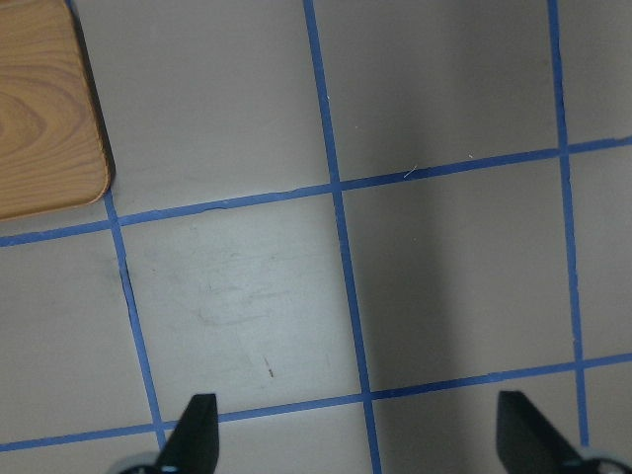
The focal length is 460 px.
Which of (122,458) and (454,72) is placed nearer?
(454,72)

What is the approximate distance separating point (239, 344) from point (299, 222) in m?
0.152

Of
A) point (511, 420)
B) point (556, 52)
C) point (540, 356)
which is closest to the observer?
point (511, 420)

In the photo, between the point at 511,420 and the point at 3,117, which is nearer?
the point at 511,420

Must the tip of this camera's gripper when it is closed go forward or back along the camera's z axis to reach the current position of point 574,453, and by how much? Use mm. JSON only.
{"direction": "back", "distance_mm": 49}

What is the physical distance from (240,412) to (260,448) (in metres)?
0.050

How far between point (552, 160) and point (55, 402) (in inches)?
24.02

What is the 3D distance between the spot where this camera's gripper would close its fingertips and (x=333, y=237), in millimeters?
336

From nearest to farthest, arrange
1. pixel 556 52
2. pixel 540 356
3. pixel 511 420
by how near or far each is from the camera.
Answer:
pixel 511 420 → pixel 556 52 → pixel 540 356

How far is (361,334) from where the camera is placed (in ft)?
1.662

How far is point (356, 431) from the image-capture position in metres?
0.523

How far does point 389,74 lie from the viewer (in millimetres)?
467

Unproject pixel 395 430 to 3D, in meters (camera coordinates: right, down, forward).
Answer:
(0.086, 0.222, 0.523)

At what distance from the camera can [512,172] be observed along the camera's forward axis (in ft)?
1.576

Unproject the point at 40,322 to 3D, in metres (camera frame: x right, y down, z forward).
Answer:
(-0.311, 0.096, 0.506)

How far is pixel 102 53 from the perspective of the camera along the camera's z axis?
0.465 m

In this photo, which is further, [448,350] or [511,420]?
[448,350]

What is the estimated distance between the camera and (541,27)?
0.460 m

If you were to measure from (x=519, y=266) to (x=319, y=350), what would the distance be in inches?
9.34

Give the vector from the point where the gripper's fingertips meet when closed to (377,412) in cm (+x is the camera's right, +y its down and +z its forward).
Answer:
(5.3, 14.2, 35.9)

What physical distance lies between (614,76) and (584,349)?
29.3 cm

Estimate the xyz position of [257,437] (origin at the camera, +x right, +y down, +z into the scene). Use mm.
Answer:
(-73, 232, 525)

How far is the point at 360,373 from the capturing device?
51.3 cm

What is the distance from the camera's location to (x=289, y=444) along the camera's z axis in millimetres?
526

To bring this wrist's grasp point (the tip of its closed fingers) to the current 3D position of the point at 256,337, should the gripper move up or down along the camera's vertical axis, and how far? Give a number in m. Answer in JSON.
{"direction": "down", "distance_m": 0.054}

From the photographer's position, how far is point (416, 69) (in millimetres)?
466

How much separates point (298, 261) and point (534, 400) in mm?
311
